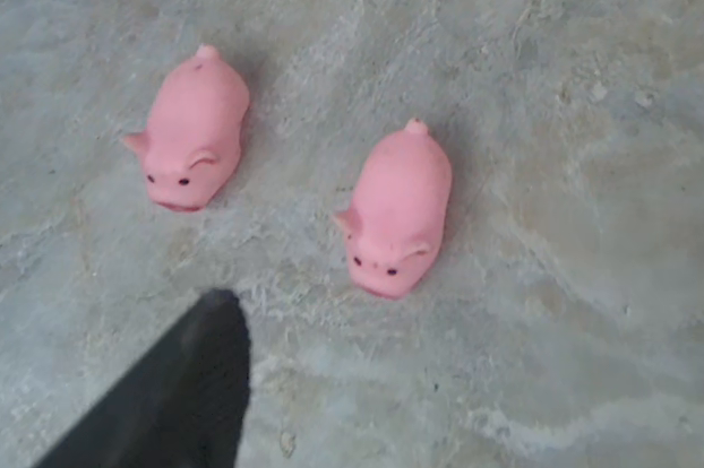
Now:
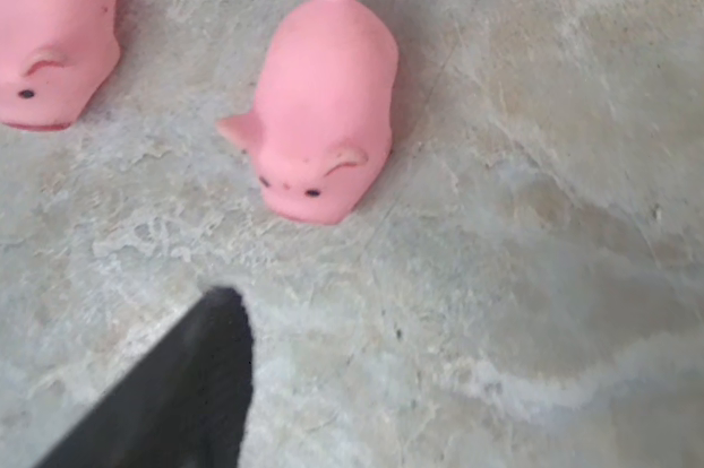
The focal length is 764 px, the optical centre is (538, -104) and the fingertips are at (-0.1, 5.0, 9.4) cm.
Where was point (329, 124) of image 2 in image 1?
[408, 223]
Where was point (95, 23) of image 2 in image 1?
[232, 132]
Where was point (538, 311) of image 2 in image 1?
[538, 376]
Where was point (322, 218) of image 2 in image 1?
[392, 293]
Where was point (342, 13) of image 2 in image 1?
[421, 143]
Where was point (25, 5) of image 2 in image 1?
[191, 114]
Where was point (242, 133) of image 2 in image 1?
[349, 224]
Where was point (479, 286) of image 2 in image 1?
[497, 354]
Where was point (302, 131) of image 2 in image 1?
[388, 226]
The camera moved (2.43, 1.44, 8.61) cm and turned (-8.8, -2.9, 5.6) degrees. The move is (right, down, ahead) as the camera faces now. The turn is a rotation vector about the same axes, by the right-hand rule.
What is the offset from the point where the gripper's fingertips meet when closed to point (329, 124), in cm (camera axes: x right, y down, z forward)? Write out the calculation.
In image 1: (408, 223)
Lens distortion: small
Corrected for the turn = (408, 223) rotated by (8.8, 2.9, -5.6) degrees = (478, 99)
Shift in x = 478 - 329 = 149 px
Pixels from centre = 478 - 538 = -60 px
Depth = (focal length * move right - pixels from centre * move ahead) / shift = (764 * 2.43 - (-60) * 8.61) / 149 = (1856.52 - (-516.6)) / 149 = 2373.12 / 149 = 15.9 cm
Right of the camera ~ -4.3 cm
Down from the camera ~ 4.5 cm
From the fingertips = (right, down, depth) - fingertips = (-4.3, 4.5, 15.9) - (-0.1, 5.0, 9.4) = (-4.2, -0.5, 6.5) cm
If I closed now, would that point be between the fingertips? no
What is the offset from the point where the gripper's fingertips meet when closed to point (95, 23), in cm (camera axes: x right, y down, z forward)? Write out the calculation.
In image 1: (232, 132)
Lens distortion: small
Corrected for the turn = (232, 132) rotated by (8.8, 2.9, -5.6) degrees = (304, 31)
Shift in x = 304 - 95 = 209 px
Pixels from centre = 304 - 538 = -234 px
Depth = (focal length * move right - pixels from centre * move ahead) / shift = (764 * 2.43 - (-234) * 8.61) / 209 = (1856.52 - (-2014.74)) / 209 = 3871.26 / 209 = 18.5 cm
Right of the camera ~ -10.7 cm
Down from the camera ~ 2.9 cm
From the fingertips = (right, down, depth) - fingertips = (-10.7, 2.9, 18.5) - (-0.1, 5.0, 9.4) = (-10.6, -2.1, 9.1) cm
If I closed now, would that point be between the fingertips? no
